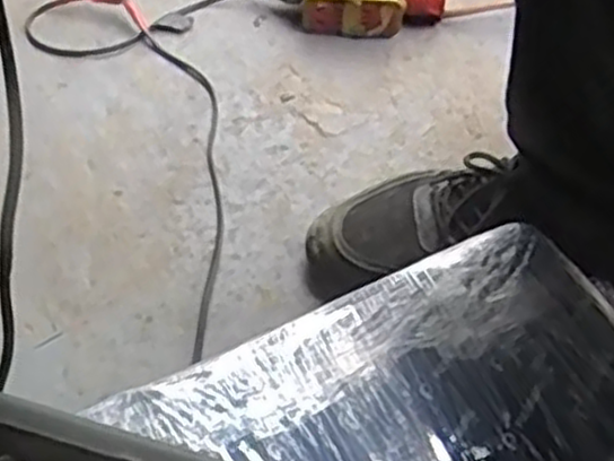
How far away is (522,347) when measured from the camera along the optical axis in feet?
1.303

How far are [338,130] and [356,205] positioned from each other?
11.4 centimetres

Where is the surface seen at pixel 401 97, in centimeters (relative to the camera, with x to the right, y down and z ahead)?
(8.0, -11.2, 71.5)

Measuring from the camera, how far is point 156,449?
292 mm

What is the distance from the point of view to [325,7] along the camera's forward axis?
73.0 cm

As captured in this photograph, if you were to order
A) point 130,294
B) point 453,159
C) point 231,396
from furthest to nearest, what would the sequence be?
point 453,159, point 130,294, point 231,396

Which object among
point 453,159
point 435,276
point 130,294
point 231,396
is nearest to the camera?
point 231,396

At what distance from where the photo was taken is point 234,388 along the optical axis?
1.250 feet

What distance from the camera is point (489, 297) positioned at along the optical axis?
411mm

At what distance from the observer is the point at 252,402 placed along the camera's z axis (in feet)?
1.239

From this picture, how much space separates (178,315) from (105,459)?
302 mm

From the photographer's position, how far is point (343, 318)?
0.404m

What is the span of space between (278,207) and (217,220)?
0.049 meters

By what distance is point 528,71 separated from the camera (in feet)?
1.393

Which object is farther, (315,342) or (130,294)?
(130,294)

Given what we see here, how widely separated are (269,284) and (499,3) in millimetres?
353

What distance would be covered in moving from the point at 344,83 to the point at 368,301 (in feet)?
1.147

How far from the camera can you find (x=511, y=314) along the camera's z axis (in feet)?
1.332

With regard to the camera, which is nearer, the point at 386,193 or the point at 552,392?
the point at 552,392

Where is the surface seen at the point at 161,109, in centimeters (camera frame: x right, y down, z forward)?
(-12.1, -10.1, 69.9)

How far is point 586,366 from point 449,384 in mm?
66

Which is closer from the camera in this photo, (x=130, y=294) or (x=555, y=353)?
(x=555, y=353)

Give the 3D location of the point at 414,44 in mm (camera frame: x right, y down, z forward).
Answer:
(95, -164, 749)
